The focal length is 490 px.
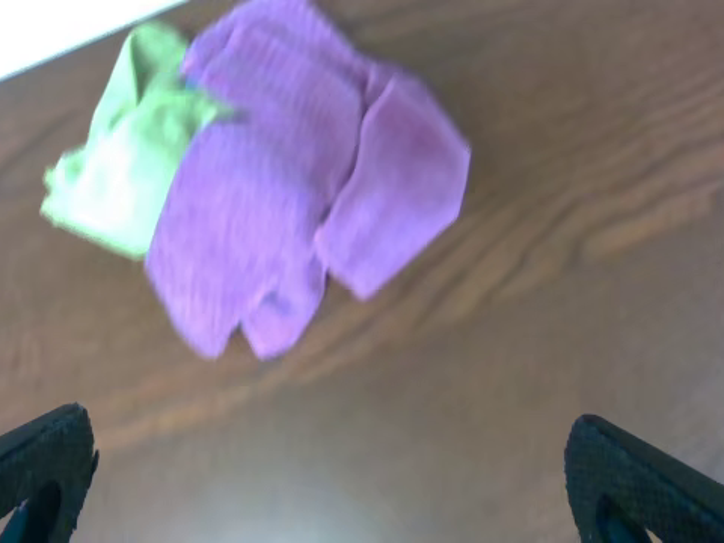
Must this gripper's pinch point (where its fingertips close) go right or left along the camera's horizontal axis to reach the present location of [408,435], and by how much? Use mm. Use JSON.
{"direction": "right", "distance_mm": 38}

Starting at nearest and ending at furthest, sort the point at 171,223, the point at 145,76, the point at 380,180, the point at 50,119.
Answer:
1. the point at 171,223
2. the point at 380,180
3. the point at 145,76
4. the point at 50,119

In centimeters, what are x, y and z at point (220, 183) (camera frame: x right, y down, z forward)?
(-8.4, -5.3, 28.6)

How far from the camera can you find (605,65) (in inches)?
15.29

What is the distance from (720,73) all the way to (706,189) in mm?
95

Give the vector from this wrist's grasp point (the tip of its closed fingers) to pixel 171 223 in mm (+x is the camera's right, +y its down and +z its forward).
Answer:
(-109, -63, 196)

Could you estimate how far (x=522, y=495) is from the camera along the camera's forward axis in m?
0.320

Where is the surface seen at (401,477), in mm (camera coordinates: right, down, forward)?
(26, 136, 325)

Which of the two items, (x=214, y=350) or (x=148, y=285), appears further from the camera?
(x=148, y=285)

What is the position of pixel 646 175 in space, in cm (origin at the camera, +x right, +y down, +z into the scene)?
(20.5, -6.9, 36.7)

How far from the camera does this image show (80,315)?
0.359 m

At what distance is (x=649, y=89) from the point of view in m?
0.382

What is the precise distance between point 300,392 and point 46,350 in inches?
7.86

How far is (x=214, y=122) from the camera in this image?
29.6 cm

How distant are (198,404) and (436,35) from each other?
13.51 inches

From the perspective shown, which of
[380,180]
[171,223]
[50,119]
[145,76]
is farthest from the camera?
[50,119]

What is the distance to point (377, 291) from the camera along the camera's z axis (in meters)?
0.354

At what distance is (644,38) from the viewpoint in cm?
39.2

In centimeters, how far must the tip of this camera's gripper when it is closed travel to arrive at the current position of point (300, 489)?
25.8

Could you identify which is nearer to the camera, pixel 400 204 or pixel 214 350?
pixel 214 350

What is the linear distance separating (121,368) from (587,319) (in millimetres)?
333

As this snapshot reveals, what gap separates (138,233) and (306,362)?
14.4 centimetres

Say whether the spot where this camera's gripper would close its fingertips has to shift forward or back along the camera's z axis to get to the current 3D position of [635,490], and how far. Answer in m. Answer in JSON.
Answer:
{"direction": "back", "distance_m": 0.020}

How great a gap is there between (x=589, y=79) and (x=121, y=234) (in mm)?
363

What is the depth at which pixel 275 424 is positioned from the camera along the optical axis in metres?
0.336

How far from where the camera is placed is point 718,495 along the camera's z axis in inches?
2.52

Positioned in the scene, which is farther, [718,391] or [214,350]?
[718,391]
